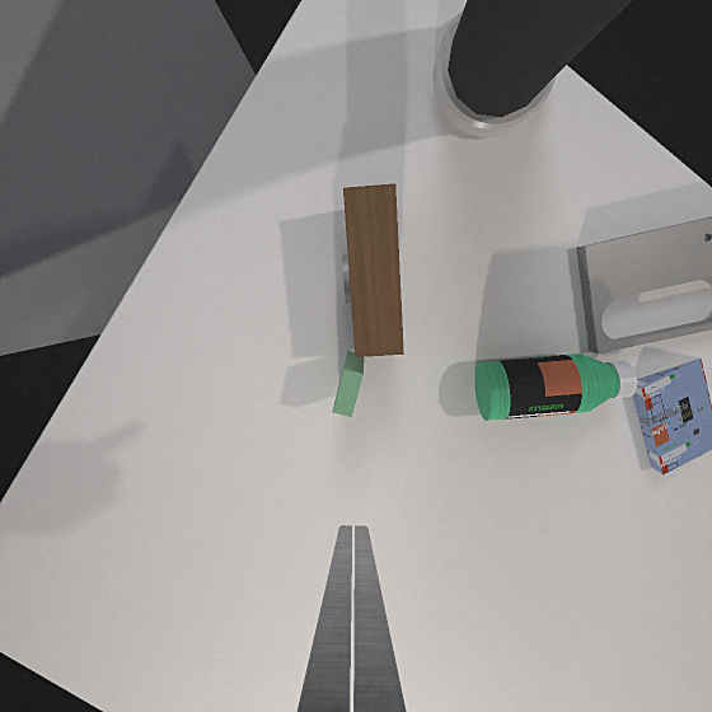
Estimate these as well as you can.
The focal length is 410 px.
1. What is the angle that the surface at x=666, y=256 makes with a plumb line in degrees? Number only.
90
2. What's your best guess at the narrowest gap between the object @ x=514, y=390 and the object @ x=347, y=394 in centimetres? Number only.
10
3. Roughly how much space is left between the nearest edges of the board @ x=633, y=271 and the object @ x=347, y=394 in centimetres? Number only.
19
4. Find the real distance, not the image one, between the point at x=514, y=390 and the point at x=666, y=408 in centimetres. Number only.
15
